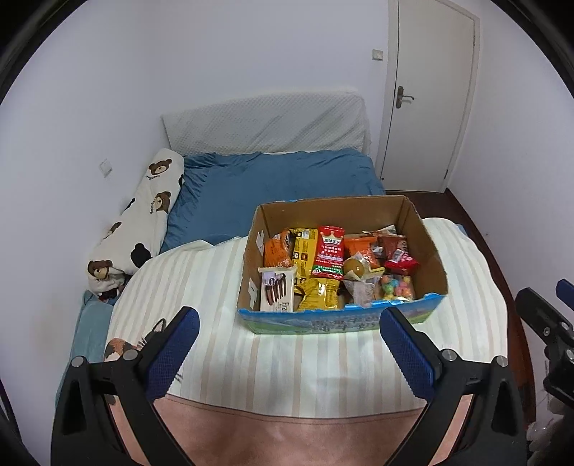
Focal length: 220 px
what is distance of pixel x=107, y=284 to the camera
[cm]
71.4cm

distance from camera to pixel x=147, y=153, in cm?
118.9cm

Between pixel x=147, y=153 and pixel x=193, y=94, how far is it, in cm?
54.2cm

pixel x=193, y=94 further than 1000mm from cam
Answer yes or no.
yes

